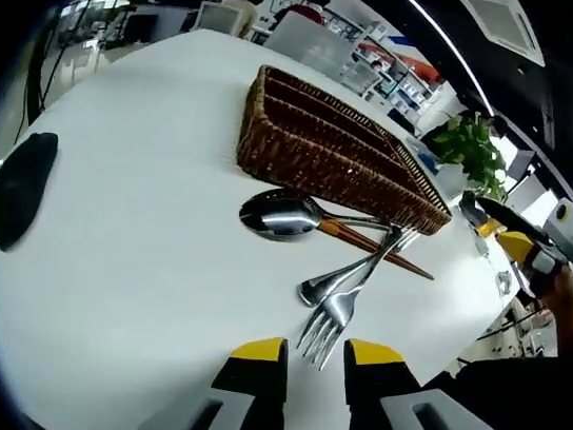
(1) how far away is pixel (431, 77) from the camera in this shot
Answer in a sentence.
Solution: The picture puts pixel (431, 77) at a depth of 311.3 cm.
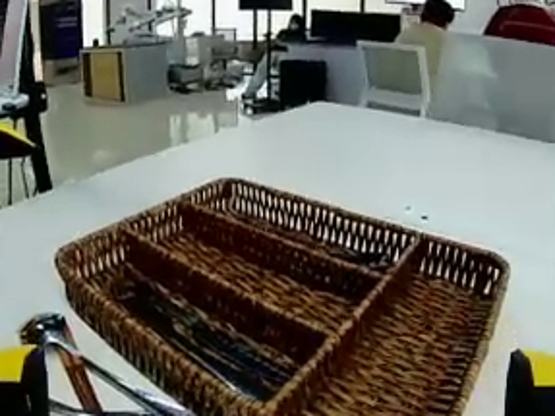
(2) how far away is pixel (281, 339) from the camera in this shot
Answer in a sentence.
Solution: The picture puts pixel (281, 339) at a depth of 30.1 cm.
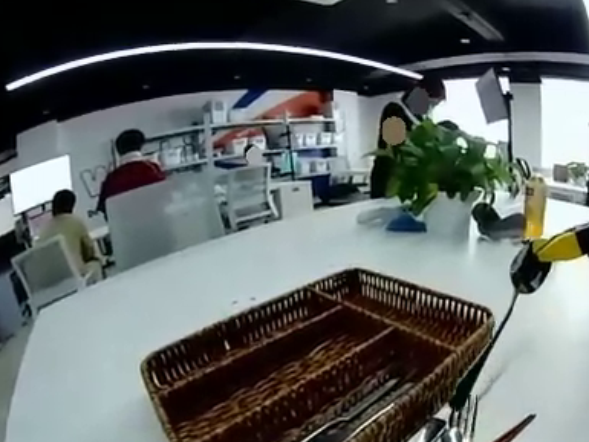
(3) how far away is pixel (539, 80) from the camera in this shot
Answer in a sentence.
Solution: The picture puts pixel (539, 80) at a depth of 310.4 cm.
